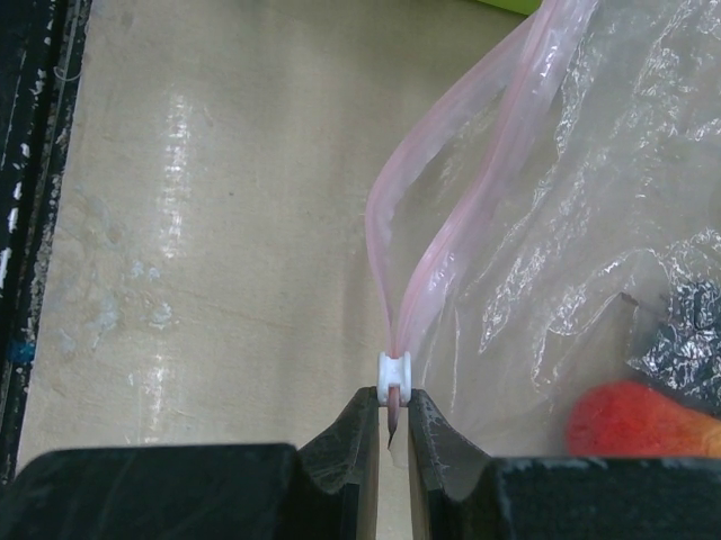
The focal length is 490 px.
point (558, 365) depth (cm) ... 24.0
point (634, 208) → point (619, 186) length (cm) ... 1.5
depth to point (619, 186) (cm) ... 25.9
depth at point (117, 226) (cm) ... 24.5
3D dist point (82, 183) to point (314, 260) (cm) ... 11.7
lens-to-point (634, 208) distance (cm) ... 25.8
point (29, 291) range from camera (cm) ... 23.6
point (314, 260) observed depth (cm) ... 24.7
